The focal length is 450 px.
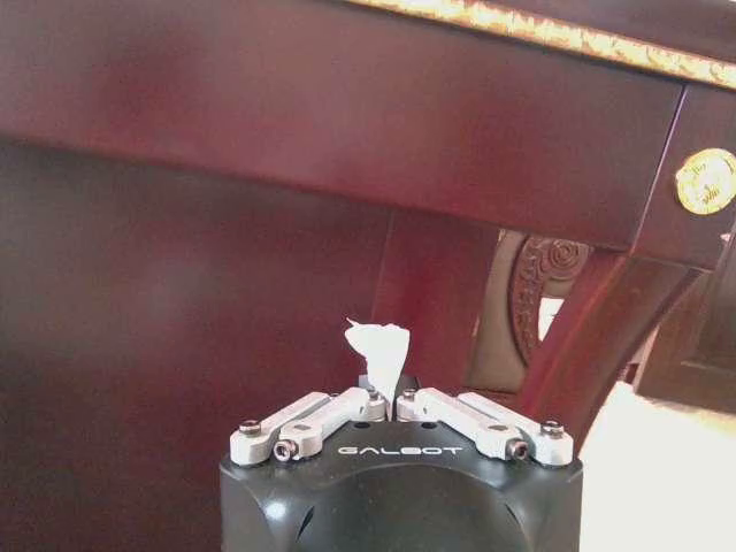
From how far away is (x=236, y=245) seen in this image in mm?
605

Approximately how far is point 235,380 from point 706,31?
2.080 feet

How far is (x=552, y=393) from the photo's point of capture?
0.39m

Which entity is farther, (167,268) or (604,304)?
(167,268)

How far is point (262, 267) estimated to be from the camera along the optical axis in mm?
615

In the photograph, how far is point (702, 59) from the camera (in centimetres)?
28.4

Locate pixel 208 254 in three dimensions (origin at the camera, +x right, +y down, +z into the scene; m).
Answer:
(-0.209, -0.032, 0.607)

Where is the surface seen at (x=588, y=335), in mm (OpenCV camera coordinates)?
(183, 46, 363)

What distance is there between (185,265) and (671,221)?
1.785 ft

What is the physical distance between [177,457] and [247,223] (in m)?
0.38

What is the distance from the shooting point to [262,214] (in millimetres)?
595

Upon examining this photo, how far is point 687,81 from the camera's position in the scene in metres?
0.29

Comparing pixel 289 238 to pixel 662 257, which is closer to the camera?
pixel 662 257

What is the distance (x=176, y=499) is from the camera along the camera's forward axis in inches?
27.00

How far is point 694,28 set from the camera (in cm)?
27.8

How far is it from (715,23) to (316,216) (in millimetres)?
435

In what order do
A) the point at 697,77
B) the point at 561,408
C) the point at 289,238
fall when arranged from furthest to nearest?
the point at 289,238 → the point at 561,408 → the point at 697,77
